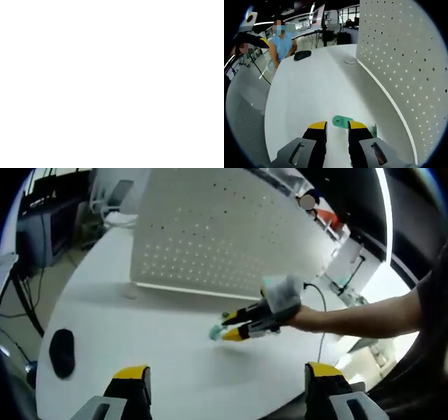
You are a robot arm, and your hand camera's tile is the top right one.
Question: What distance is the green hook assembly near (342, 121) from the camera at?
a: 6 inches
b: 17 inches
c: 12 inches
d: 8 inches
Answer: a: 6 inches

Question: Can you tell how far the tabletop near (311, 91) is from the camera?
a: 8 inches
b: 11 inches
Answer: a: 8 inches

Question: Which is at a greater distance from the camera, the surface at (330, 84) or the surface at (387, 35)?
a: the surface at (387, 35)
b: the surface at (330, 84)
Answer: b: the surface at (330, 84)

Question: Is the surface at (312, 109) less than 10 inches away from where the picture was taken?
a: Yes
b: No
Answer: a: Yes

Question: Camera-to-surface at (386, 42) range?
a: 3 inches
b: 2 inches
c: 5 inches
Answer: c: 5 inches

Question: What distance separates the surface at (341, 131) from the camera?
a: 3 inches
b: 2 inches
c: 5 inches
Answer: c: 5 inches

